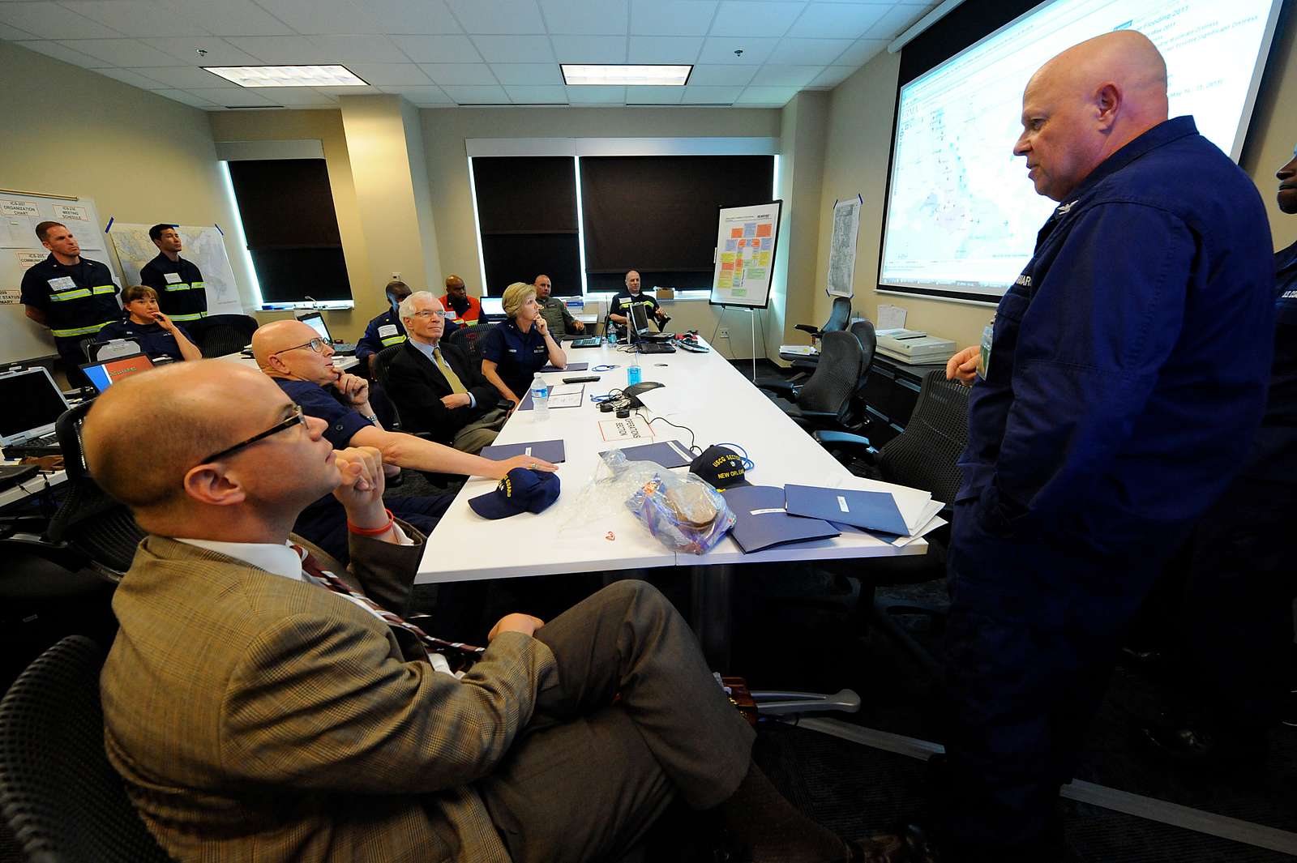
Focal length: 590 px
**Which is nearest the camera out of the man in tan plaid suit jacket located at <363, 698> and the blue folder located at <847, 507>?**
the man in tan plaid suit jacket

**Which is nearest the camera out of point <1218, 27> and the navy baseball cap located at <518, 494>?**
the navy baseball cap located at <518, 494>

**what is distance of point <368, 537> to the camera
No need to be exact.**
134 cm

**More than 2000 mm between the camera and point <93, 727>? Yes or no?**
no

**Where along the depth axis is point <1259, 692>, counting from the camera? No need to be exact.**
140 cm

